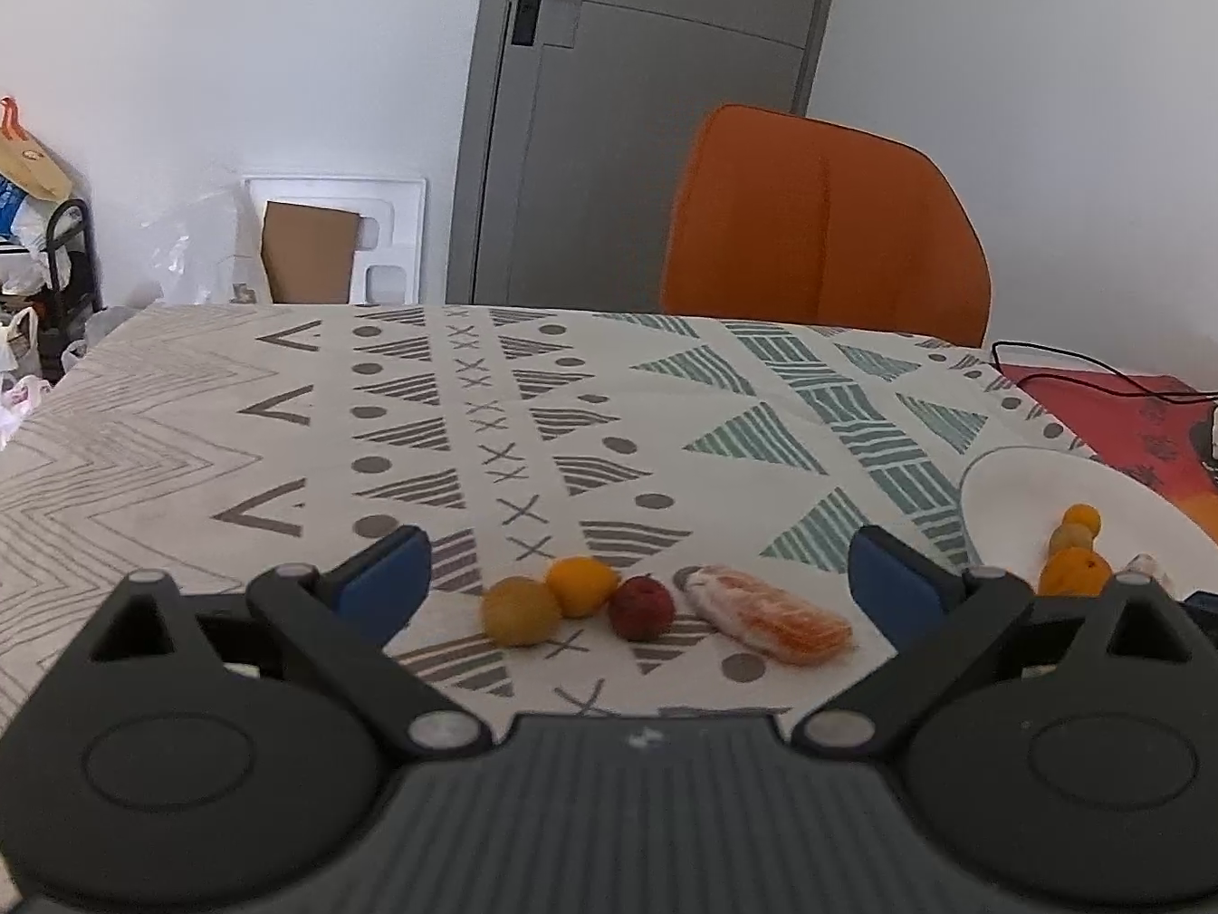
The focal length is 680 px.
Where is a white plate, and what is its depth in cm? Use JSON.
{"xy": [1013, 494], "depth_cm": 32.9}
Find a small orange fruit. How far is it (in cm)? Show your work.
Position in the image: (583, 586)
Edge pixels: (555, 560), (602, 606)
Size in the image = sqrt((602 - 555)**2 + (606 - 560)**2) = 66 px
Actual size ~ 2.5 cm
Distance = focal length * actual size / size in the image = 680 * 2.5 / 66 = 25.8 cm
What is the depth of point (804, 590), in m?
0.274
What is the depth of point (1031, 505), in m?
0.332
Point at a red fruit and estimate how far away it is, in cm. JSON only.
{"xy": [639, 607], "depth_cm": 23.4}
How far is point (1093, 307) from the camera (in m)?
0.896
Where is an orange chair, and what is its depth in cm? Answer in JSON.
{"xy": [823, 231], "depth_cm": 81.9}
